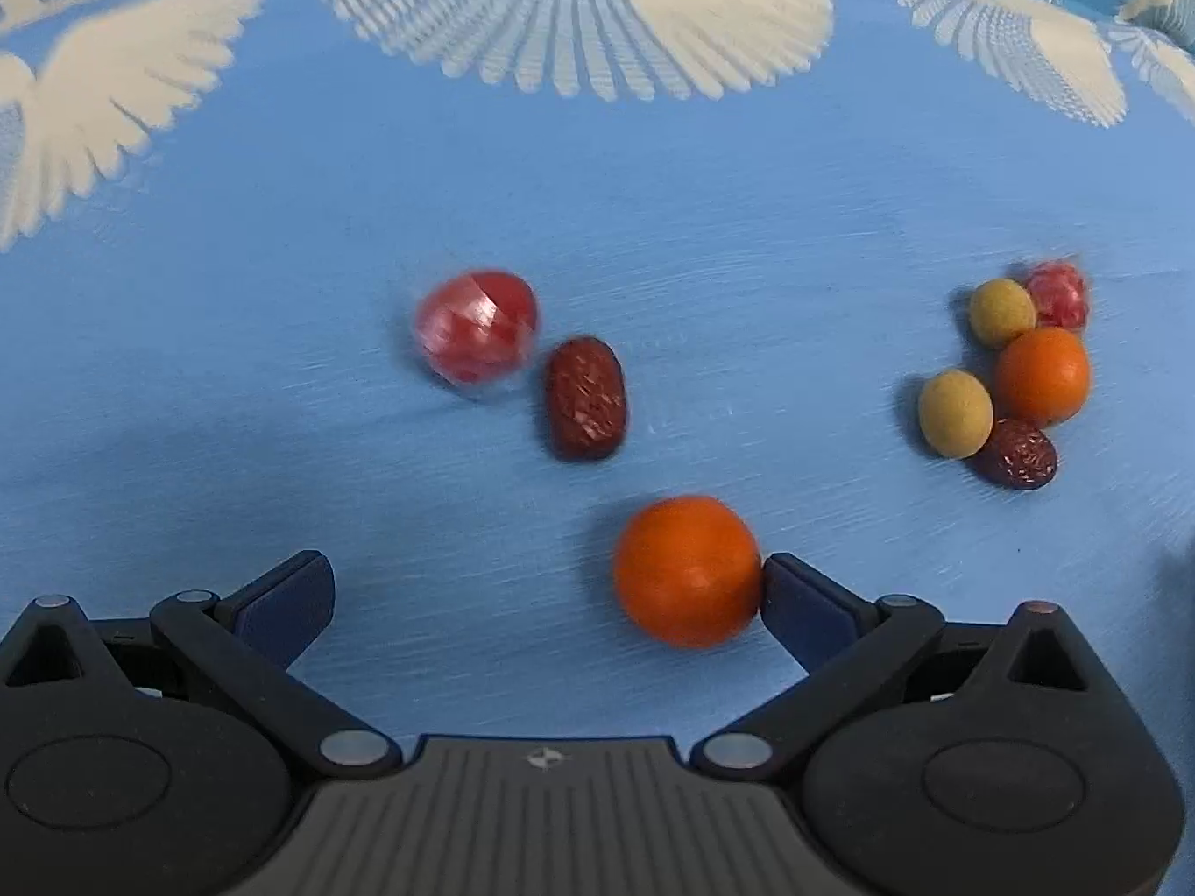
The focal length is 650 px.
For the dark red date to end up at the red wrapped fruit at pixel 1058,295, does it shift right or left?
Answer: Right
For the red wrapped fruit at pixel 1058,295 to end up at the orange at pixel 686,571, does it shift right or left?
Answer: Left
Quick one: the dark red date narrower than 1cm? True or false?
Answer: False
